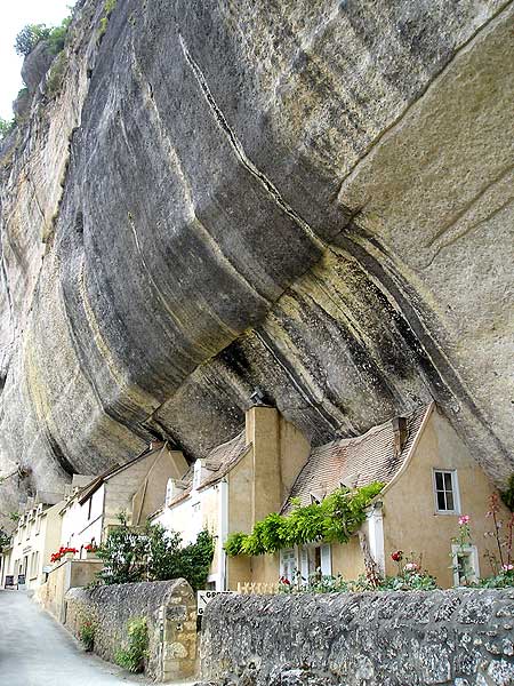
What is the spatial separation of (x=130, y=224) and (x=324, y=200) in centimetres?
740

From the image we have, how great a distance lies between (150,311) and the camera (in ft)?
64.7

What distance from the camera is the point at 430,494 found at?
51.4ft

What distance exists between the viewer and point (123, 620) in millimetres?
14039

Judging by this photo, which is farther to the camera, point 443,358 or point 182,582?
point 443,358

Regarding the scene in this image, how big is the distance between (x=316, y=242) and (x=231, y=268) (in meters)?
2.54

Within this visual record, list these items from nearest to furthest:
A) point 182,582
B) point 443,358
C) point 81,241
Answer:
1. point 182,582
2. point 443,358
3. point 81,241

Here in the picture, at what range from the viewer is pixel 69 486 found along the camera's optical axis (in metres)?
34.6

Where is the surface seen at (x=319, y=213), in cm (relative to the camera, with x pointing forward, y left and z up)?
(1385, -127, 265)

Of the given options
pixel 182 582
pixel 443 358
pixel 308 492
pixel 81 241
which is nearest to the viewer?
pixel 182 582

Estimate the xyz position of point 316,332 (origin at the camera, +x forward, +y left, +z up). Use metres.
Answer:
(16.77, -1.48, 0.27)

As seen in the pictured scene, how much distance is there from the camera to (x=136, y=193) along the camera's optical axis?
18.2 metres

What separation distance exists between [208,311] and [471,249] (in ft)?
24.4

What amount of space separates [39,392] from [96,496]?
7455mm

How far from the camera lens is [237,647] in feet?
30.3

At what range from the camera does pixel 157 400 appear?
2358 cm

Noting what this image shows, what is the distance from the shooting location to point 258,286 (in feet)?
53.6

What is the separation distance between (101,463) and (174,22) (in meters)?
21.1

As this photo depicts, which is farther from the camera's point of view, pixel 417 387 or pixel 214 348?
pixel 214 348

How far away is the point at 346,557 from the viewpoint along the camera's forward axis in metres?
15.6

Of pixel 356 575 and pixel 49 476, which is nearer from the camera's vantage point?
pixel 356 575

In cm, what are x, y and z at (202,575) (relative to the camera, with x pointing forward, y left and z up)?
(1905, 153, -654)

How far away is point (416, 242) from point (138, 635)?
925cm
